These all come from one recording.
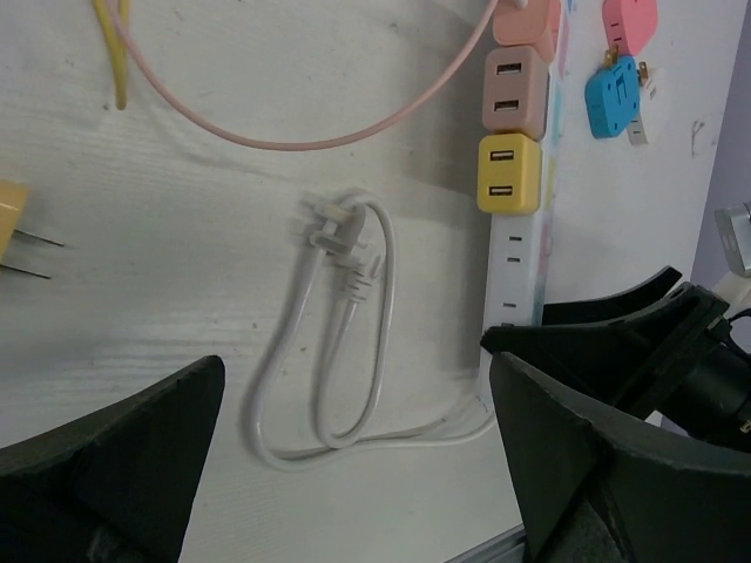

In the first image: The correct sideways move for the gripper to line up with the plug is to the right.
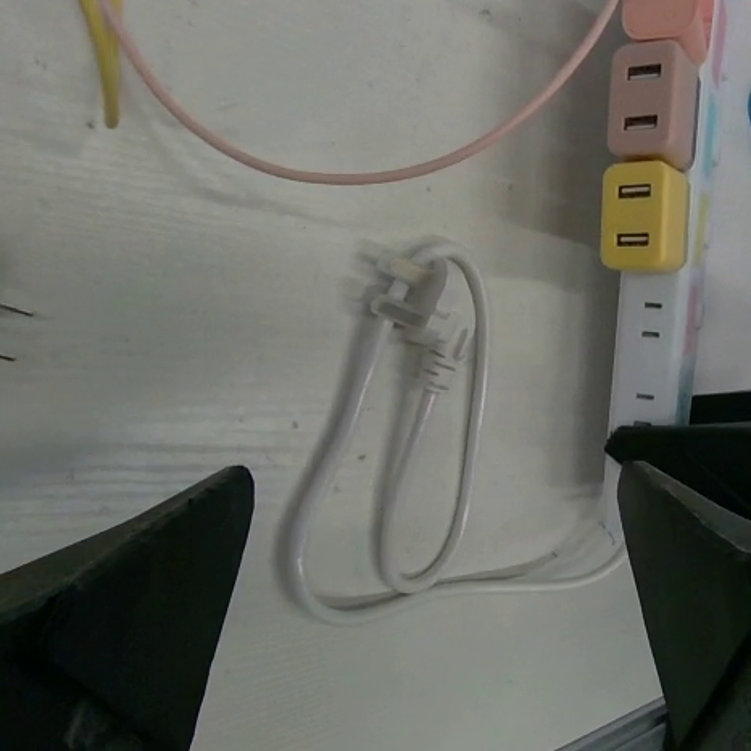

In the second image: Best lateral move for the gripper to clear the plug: left.
